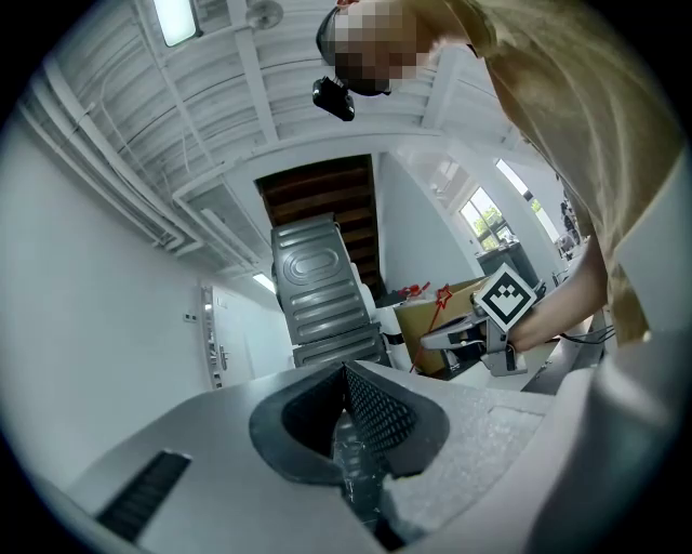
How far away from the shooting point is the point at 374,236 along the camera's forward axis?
2.165 metres

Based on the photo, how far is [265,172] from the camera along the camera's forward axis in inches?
49.72

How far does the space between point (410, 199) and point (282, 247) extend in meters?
1.251

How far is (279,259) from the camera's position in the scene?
40.19 inches

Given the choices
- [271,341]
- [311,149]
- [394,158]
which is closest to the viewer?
[311,149]

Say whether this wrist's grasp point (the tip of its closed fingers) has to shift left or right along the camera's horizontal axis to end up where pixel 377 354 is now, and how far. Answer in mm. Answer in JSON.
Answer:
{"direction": "right", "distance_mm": 166}

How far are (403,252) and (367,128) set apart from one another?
139.3 centimetres

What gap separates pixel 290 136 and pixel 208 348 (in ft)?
8.525

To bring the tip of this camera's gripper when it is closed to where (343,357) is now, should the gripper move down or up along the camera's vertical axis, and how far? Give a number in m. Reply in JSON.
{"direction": "down", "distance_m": 0.384}

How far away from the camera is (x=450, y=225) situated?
3.700 ft

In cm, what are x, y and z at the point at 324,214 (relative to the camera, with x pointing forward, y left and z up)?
(115.6, 16.3, 47.2)

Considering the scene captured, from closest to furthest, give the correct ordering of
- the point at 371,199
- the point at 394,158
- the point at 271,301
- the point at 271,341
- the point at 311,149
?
1. the point at 311,149
2. the point at 394,158
3. the point at 371,199
4. the point at 271,341
5. the point at 271,301

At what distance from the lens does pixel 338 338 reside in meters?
0.882

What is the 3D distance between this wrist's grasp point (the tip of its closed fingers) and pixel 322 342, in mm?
833

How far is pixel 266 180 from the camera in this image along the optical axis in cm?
150.5

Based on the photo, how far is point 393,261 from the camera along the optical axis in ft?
7.494

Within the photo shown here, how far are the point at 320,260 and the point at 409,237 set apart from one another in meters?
1.126

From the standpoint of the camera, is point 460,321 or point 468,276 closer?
point 460,321

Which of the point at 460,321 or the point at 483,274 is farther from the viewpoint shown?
the point at 483,274

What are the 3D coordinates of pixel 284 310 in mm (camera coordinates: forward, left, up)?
(915, 364, -186)

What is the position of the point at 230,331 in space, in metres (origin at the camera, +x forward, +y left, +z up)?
(2.126, 1.773, -0.815)

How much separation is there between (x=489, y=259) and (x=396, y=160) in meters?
1.273

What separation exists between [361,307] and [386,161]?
1.613 m

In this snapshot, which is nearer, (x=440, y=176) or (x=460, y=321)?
(x=460, y=321)

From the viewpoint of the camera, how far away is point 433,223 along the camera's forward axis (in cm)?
126.8

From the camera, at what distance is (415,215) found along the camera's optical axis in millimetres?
1457

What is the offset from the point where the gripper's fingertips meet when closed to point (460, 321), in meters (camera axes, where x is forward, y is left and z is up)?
(0.130, -0.183, -0.020)
